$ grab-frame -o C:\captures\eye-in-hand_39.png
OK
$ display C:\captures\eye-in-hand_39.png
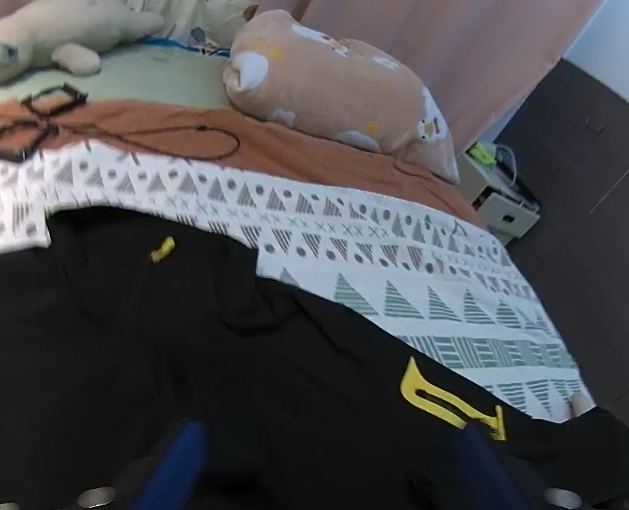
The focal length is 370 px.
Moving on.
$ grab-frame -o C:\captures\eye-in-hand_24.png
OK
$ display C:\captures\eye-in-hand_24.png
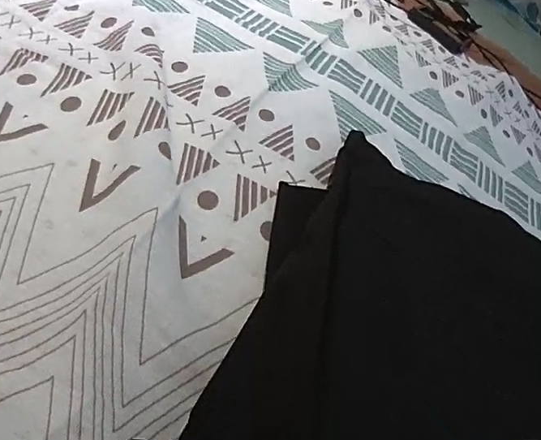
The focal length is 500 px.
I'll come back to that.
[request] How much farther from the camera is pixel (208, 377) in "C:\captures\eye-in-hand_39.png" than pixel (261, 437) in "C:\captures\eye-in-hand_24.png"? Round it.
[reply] 0.09 meters
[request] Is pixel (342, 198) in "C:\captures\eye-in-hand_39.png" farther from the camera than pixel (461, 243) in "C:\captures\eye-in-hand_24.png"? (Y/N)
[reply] Y
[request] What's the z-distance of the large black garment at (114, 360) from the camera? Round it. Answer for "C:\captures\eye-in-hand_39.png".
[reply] 0.27 meters
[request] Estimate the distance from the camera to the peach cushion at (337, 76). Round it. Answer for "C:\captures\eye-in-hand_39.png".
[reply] 0.77 meters
